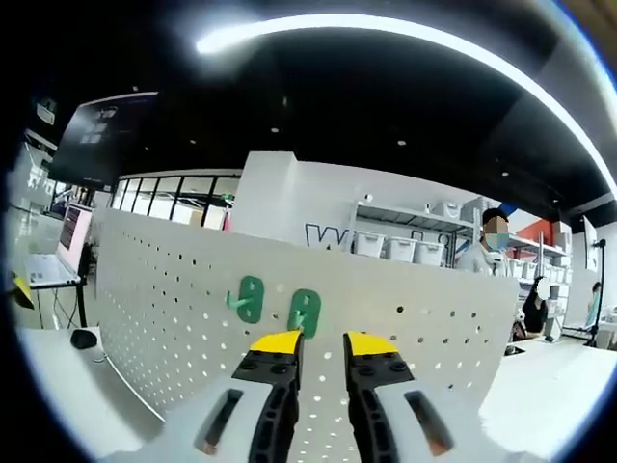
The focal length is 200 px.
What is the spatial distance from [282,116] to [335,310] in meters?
2.61

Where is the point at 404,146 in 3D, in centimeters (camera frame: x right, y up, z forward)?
(109.6, 117.2, 230.7)

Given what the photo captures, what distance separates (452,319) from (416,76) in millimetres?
2094

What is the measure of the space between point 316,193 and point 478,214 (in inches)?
86.93

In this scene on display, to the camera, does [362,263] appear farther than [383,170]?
No

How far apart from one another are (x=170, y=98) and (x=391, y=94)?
2809 mm

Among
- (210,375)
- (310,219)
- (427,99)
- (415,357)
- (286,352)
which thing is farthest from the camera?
(310,219)

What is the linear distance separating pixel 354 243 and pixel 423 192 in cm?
146.4

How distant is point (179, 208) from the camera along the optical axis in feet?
12.27

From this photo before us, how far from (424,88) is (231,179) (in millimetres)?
3502

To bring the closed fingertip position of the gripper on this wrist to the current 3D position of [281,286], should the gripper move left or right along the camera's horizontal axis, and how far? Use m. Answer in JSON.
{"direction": "left", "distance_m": 0.045}

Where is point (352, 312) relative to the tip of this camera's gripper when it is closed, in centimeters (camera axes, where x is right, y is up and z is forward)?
(1.5, -0.6, 3.0)

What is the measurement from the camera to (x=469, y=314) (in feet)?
0.46

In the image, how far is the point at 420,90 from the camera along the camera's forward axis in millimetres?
1442

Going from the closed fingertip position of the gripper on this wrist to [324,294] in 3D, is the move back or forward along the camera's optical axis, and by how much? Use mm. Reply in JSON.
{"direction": "forward", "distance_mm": 35}

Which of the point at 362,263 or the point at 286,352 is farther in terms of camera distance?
the point at 362,263

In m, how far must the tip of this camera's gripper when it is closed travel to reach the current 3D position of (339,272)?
0.04

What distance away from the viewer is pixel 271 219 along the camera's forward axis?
103.98 inches

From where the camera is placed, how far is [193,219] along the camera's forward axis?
3.62 meters

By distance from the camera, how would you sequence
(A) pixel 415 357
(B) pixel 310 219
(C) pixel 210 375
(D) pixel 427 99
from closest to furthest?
(A) pixel 415 357
(C) pixel 210 375
(D) pixel 427 99
(B) pixel 310 219

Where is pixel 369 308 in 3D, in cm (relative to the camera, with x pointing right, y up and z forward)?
(4.0, -5.8, 15.6)

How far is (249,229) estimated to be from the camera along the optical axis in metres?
2.65

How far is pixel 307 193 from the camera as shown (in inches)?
112.26

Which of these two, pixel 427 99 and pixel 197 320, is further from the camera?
pixel 427 99

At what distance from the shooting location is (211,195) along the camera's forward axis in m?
3.62

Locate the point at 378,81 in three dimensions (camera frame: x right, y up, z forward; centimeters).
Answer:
(56.5, 149.8, 149.6)

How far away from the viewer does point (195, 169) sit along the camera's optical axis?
3.71 metres
